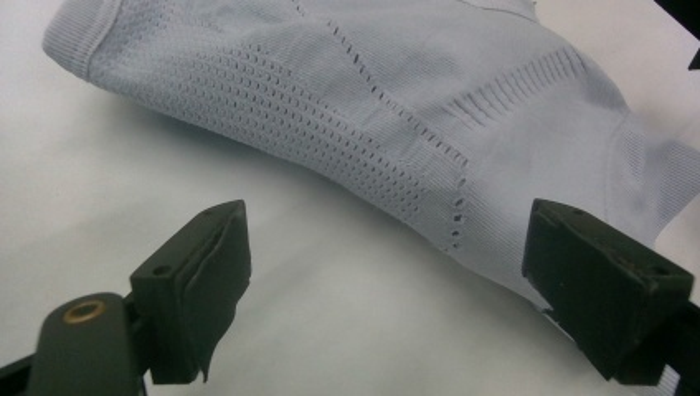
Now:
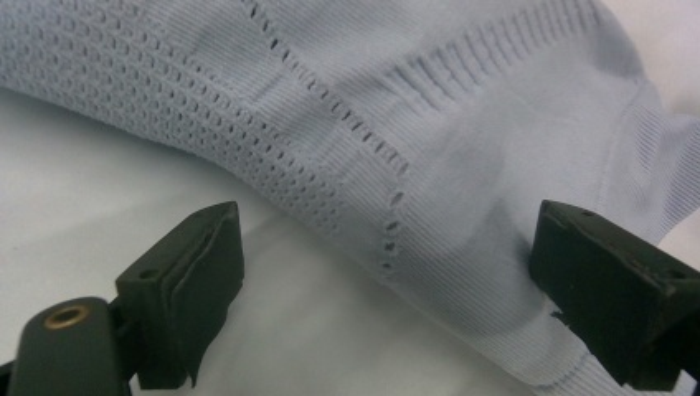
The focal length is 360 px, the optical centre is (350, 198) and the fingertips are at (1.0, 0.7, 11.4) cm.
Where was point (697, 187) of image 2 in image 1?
[682, 192]
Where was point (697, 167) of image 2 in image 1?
[679, 176]
